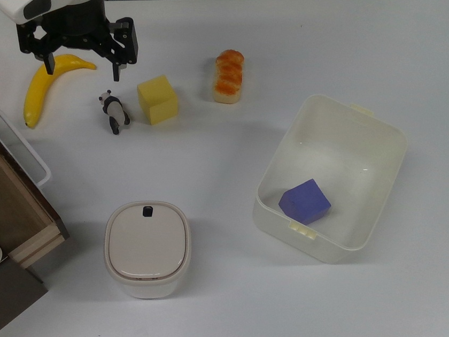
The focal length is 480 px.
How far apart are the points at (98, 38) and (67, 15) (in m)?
0.07
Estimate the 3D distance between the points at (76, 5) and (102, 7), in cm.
4.5
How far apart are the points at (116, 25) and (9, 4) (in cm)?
15.0
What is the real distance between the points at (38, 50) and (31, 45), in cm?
1.0
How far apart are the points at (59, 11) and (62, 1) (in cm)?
3.2
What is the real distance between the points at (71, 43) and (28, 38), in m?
0.05
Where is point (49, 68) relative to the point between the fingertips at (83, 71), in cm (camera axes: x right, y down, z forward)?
-4.3, 0.0, -2.1
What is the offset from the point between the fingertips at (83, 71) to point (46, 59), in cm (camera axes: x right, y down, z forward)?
-4.1, -0.9, -3.8
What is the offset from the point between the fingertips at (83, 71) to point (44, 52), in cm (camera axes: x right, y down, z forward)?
-3.9, -1.4, -5.3
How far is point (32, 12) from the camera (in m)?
0.49
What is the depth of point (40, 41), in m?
0.64
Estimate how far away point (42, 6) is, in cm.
49.3
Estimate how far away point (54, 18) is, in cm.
54.2
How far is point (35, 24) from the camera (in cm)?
59.5
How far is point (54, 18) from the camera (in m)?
0.54
